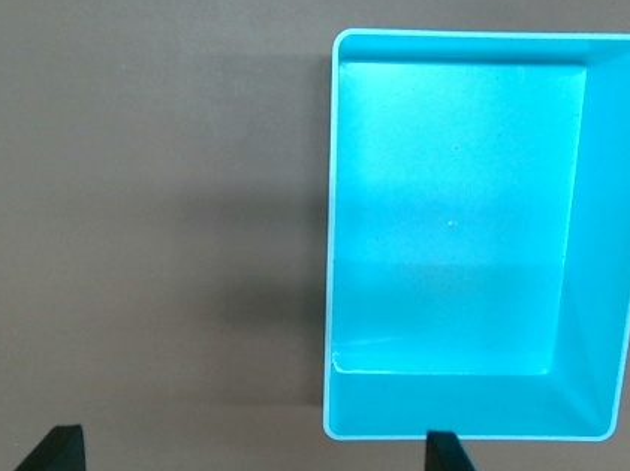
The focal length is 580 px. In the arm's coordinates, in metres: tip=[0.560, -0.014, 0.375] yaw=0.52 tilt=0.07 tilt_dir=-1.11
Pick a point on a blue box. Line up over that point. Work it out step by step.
Blue box: at (496, 153)
Where the gripper would land: (284, 222)
Gap right in the picture ≈ 0.194 m
Gap up in the picture ≈ 0.061 m
Picture right, in the arm's axes = (cos(yaw), sin(yaw)) = (cos(0.52), sin(0.52)) = (0.868, 0.497)
Picture up, in the arm's axes = (-sin(yaw), cos(yaw)) = (-0.497, 0.868)
Move = gap right * picture right + gap up * picture up = 0.194 * (0.868, 0.497) + 0.061 * (-0.497, 0.868) = (0.138, 0.149) m
Goal = tip + move = (0.560, -0.014) + (0.138, 0.149) = (0.698, 0.135) m
Distance to move = sqrt(0.138^2 + 0.149^2) = 0.203 m
Lined up before moving (within 0.02 m)? 0.203 >= 0.02, so no
